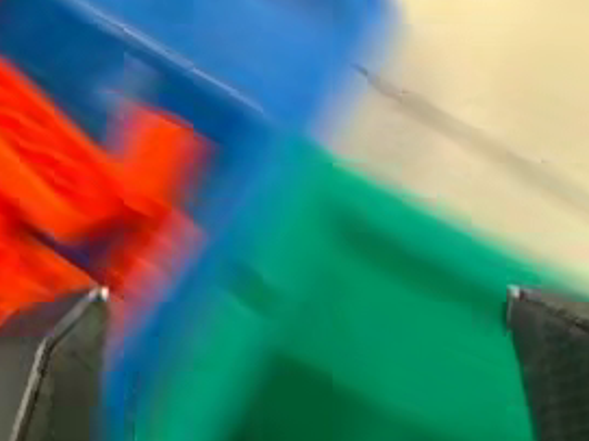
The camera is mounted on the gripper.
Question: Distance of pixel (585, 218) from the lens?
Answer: 0.273m

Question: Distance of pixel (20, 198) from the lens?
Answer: 0.204m

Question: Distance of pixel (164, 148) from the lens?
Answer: 0.221m

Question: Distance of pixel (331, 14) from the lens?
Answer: 0.244m

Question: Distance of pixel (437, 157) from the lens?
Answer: 0.264m

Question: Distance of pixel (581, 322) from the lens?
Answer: 0.087m

